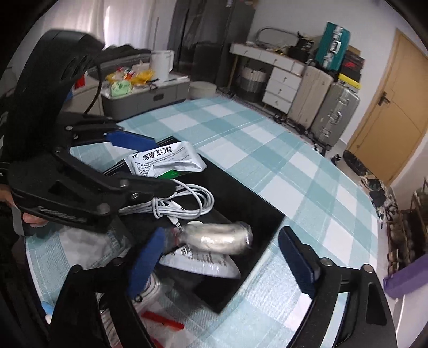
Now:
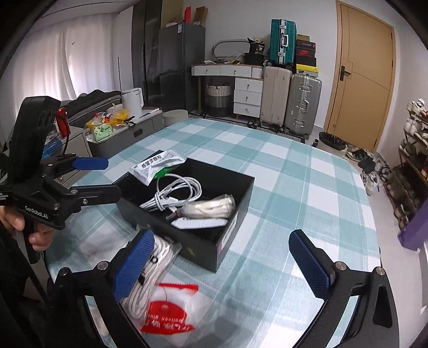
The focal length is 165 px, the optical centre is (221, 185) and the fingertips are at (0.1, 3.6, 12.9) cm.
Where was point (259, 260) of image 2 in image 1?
[256, 304]
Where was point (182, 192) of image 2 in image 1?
[189, 199]
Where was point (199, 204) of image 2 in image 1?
[207, 233]
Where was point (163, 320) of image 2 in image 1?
out of view
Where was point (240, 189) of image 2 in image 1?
[263, 221]
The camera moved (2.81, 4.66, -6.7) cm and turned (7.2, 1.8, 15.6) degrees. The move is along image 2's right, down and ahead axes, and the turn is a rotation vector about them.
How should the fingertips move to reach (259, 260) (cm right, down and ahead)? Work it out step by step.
Match in image 1: (256, 304)
Lens distortion: too large to triangulate
Depth by eye ≈ 21.7 cm
Right of the camera ≈ 5.6 cm
Down from the camera ≈ 10.9 cm
Offset = (right, down, depth) − fingertips = (5.6, 10.9, 21.7) − (0.1, 3.6, 12.9) = (5.5, 7.3, 8.8) cm
Between the fingers? no
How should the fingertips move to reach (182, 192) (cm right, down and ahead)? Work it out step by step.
Match in image 1: (189, 199)
Lens distortion: small
Corrected for the turn = (189, 199) rotated by (-7.2, -1.8, -15.6) degrees = (191, 229)
Disparity in y = 229 − 192 = 37 px
Pixels from centre = 229 − 185 = 44 px
Depth = (focal length × move down − pixels from centre × move ahead) / disparity = (165 × 4.66 − 44 × (-6.7)) / 37 = (768.9 − (-294.8)) / 37 = 1063.7 / 37 = 28.7 cm
Right of the camera ≈ -6.9 cm
Down from the camera ≈ 1.3 cm
Offset = (right, down, depth) − fingertips = (-6.9, 1.3, 28.7) − (0.1, 3.6, 12.9) = (-7.0, -2.3, 15.8) cm
Between the fingers? no
